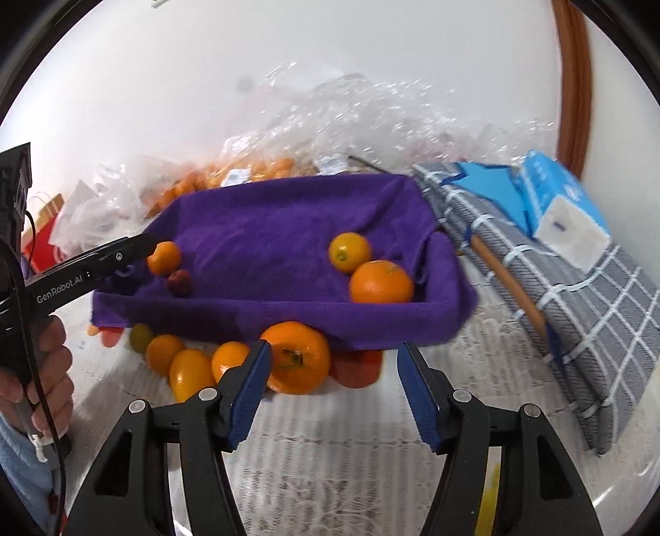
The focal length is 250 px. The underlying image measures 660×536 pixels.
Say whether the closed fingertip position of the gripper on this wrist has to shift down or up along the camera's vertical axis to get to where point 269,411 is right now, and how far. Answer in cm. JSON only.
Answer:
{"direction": "down", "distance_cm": 4.3}

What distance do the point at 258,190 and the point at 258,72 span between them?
258mm

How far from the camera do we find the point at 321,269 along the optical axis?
21.3 cm

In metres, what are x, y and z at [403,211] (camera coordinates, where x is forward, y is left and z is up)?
(0.251, -0.071, 0.072)

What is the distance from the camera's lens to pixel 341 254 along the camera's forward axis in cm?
19.1

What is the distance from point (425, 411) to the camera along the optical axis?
75 mm

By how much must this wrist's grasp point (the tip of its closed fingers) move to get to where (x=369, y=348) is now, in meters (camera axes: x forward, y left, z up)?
(0.025, -0.020, -0.006)

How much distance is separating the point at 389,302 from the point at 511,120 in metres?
0.480

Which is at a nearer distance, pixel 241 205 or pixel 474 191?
pixel 474 191

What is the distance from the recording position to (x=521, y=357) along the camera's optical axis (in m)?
0.138

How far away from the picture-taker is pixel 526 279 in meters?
0.141

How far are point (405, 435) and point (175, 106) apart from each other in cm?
62.3

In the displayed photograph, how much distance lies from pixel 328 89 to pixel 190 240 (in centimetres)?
32.6

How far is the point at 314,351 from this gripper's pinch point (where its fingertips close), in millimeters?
12

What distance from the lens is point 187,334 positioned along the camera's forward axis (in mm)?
168

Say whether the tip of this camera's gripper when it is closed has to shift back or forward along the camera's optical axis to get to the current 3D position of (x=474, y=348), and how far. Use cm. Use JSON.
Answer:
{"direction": "forward", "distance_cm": 2.2}

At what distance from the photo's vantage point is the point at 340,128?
0.351 meters

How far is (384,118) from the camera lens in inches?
13.57

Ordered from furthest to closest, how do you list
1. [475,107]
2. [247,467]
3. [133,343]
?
[475,107] > [133,343] > [247,467]

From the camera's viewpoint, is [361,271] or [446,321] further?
[361,271]

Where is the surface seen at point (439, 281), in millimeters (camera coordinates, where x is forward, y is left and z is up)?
(158, -68, -1)

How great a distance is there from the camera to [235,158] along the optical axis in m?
0.384

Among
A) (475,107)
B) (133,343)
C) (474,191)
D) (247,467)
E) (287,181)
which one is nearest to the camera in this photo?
(247,467)

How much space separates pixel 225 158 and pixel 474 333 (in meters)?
0.455

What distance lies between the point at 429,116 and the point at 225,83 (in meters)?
0.373

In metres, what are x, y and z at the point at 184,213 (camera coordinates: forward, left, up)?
(0.306, 0.214, 0.095)

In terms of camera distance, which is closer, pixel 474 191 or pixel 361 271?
pixel 361 271
